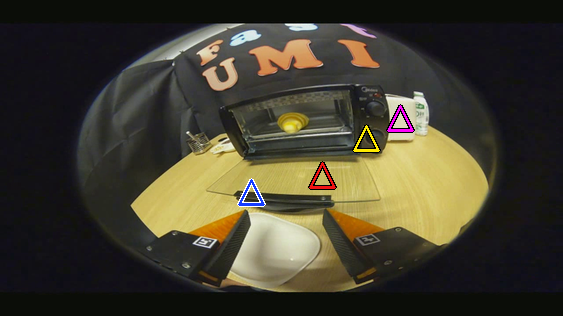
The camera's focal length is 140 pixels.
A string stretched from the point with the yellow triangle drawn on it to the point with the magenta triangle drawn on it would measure 16.6 centimeters.
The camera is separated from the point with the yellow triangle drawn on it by 25.9 centimeters.
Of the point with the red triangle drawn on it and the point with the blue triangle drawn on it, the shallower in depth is the point with the blue triangle drawn on it.
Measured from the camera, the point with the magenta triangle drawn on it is 26.9 centimeters away.
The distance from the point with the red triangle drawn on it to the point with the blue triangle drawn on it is 15.2 centimeters.
